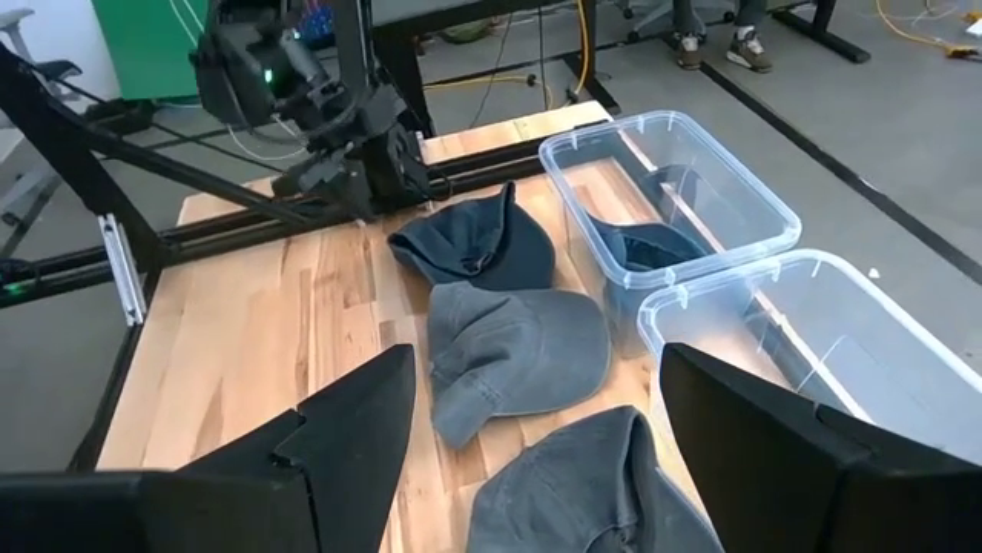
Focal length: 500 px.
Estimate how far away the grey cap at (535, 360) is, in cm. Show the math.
Physical size ≈ 18.8 cm
Edge pixels: (431, 366), (609, 356)
Apparent size = √((609 - 431)² + (366 - 356)²) = 178 px
Distance = focal length · physical size / apparent size = 500 · 18.8 / 178 = 52.8 cm
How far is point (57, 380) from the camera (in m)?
1.762
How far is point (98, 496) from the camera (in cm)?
3.4
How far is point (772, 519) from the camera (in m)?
0.071
